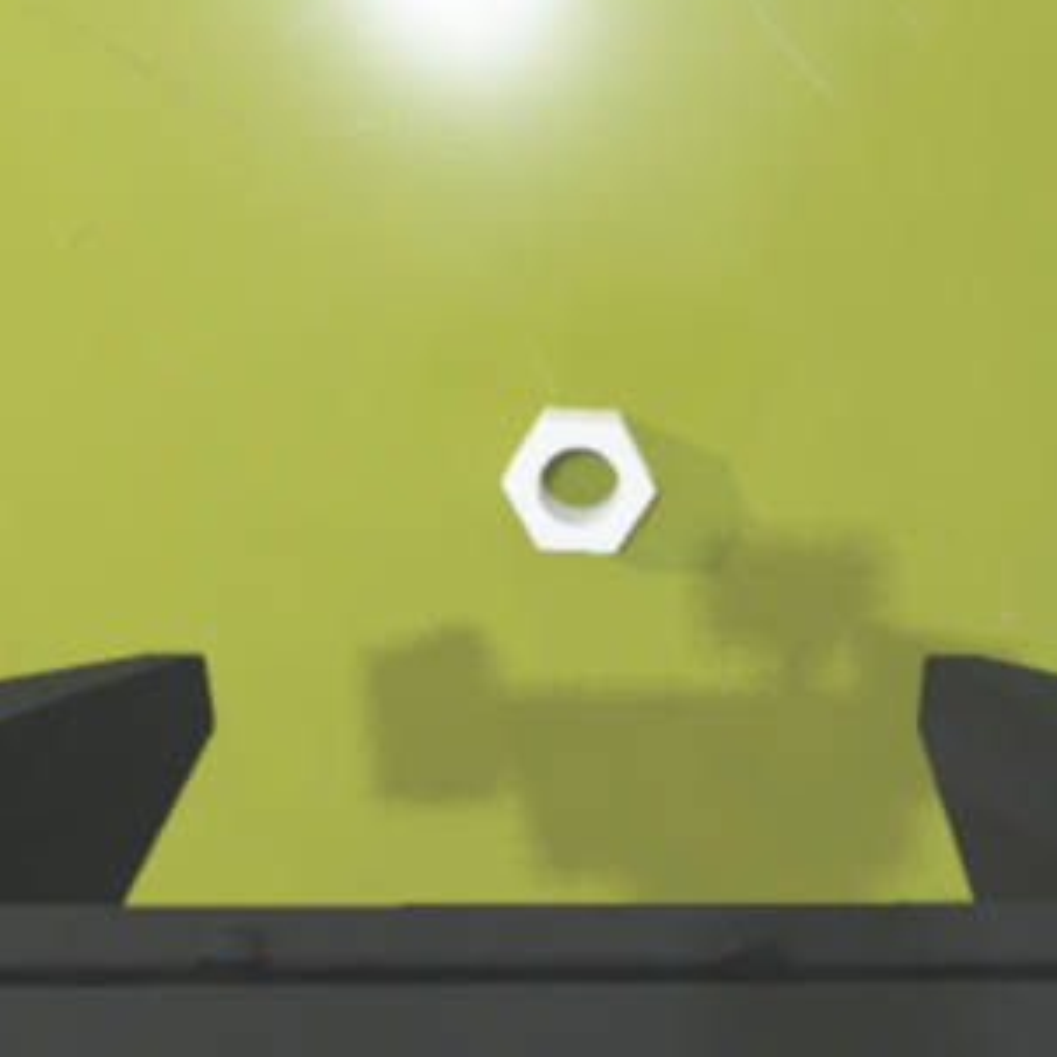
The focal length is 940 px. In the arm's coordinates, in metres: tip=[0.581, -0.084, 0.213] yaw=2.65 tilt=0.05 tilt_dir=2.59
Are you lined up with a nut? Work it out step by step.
Nut: pixel (579, 519)
Going straight down, the gripper lands at: (584, 461)
Gap right in the picture ≈ -0.001 m
Gap up in the picture ≈ -0.012 m
Picture right, in the arm's axes = (cos(yaw), sin(yaw)) = (cos(2.65), sin(2.65)) = (-0.882, 0.472)
Picture up, in the arm's axes = (-sin(yaw), cos(yaw)) = (-0.472, -0.882)
Move = gap right × picture right + gap up × picture up = -0.001 × (-0.882, 0.472) + (-0.012) × (-0.472, -0.882) = (0.007, 0.010) m
New position = tip + move = (0.581, -0.084) + (0.007, 0.010) = (0.588, -0.074) m
Length of the move = √(0.007² + 0.010²) = 0.012 m
Lined up (within 0.02 m)? 0.012 < 0.02, so yes
